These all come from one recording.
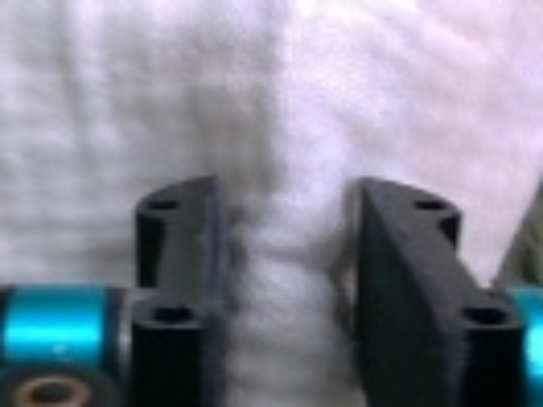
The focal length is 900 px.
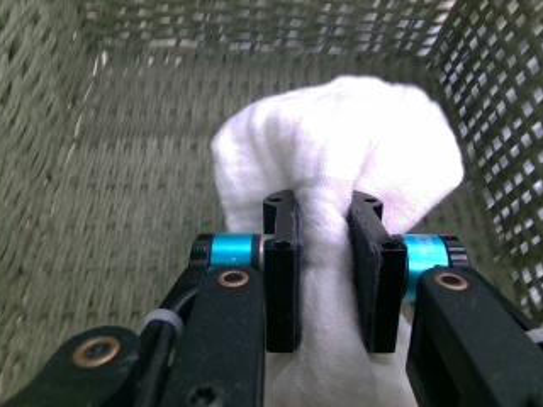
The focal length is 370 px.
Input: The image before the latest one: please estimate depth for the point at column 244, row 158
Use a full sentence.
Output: The point at column 244, row 158 is at a depth of 11.6 cm.
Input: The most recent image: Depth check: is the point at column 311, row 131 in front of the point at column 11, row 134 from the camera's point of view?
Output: yep
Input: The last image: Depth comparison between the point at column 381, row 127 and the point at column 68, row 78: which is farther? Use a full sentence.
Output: Comparing the point at column 381, row 127 with the point at column 68, row 78, the object at greater depth is the point at column 68, row 78.
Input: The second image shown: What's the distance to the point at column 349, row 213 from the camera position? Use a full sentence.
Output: The point at column 349, row 213 is at a depth of 10.2 cm.
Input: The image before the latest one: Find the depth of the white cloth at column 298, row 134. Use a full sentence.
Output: Judging by eye, the white cloth at column 298, row 134 is 11.4 cm from the camera.
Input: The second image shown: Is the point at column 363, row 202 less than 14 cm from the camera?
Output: yep
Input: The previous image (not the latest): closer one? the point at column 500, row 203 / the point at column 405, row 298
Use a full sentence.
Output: Of the point at column 500, row 203 and the point at column 405, row 298, nearest the camera position is the point at column 405, row 298.
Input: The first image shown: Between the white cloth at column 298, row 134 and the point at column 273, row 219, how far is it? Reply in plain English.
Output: Straight-line distance, the point at column 273, row 219 to the white cloth at column 298, row 134: 1.2 cm.
